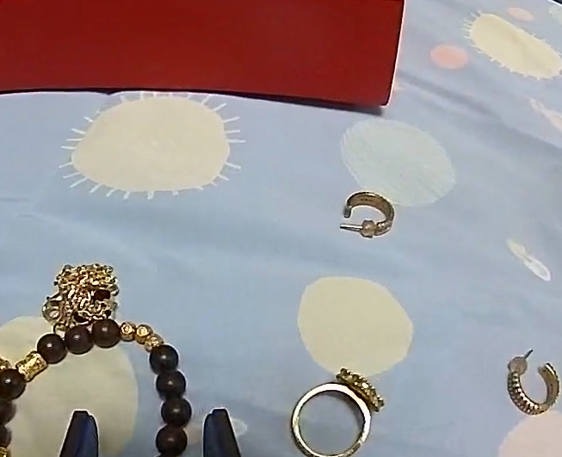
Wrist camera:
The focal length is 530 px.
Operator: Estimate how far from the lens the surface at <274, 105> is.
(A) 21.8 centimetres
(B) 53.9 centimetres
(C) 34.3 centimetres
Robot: (A) 21.8 centimetres
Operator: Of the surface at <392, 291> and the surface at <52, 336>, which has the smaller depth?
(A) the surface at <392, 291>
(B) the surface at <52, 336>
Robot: (B) the surface at <52, 336>
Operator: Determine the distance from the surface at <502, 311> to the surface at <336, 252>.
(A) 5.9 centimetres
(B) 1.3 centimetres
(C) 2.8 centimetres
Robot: (A) 5.9 centimetres
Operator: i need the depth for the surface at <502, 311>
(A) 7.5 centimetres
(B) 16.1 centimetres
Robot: (B) 16.1 centimetres
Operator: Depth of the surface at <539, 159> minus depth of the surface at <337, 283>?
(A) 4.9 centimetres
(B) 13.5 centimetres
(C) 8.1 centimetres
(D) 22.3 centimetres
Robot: (A) 4.9 centimetres
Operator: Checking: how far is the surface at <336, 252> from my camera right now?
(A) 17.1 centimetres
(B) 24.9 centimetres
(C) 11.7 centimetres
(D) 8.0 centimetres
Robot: (A) 17.1 centimetres
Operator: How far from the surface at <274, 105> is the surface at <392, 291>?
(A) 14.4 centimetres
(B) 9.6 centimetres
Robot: (B) 9.6 centimetres
